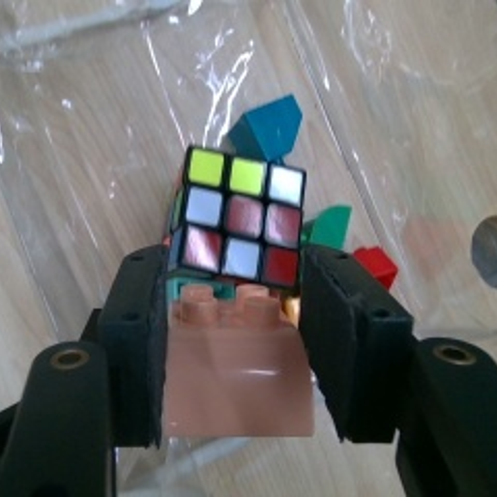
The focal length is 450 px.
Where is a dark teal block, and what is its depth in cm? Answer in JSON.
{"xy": [268, 127], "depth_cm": 23.4}
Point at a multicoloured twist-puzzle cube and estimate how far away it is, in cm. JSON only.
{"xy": [239, 216], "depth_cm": 19.6}
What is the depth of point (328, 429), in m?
0.255
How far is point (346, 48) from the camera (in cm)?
28.8
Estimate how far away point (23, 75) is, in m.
0.240
